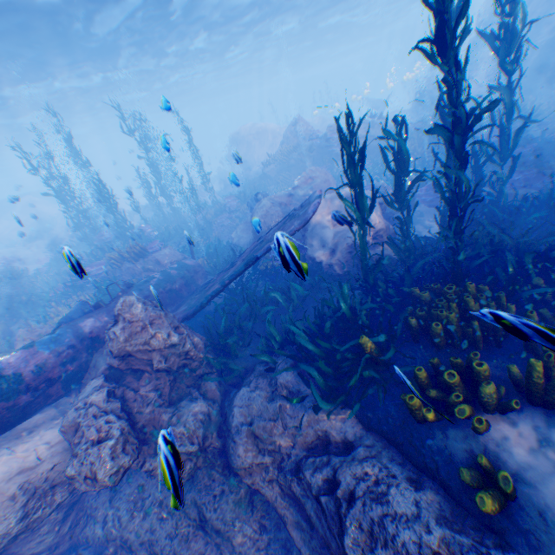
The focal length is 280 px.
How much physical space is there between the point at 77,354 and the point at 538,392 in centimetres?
823

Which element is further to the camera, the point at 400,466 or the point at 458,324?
the point at 458,324

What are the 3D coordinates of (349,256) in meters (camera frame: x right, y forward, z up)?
(2.05, 7.97, 0.61)

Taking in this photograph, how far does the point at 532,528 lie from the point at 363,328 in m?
3.28

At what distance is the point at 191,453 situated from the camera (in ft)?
16.5

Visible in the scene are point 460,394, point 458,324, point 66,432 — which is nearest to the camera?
point 460,394

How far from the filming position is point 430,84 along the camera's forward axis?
23.7m

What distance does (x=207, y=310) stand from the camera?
8922 mm

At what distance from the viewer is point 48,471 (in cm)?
479

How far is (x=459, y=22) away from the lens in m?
3.66

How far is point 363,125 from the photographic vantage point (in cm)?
1642

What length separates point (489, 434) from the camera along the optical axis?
10.7 ft

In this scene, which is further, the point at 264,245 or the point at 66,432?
the point at 264,245

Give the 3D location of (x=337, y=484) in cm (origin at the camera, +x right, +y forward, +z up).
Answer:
(83, 383, -285)

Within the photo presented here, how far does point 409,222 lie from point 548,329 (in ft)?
15.7

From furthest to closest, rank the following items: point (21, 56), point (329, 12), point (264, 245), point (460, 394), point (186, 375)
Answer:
point (329, 12)
point (21, 56)
point (264, 245)
point (186, 375)
point (460, 394)

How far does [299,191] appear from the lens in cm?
1250

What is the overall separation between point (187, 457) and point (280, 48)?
4359 centimetres

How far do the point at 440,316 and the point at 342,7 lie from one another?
119ft

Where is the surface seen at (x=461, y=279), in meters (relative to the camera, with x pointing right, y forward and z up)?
(3.29, 4.96, -0.04)

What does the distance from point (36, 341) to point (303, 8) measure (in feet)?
106

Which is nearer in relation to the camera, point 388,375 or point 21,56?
point 388,375

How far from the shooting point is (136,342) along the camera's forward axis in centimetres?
551
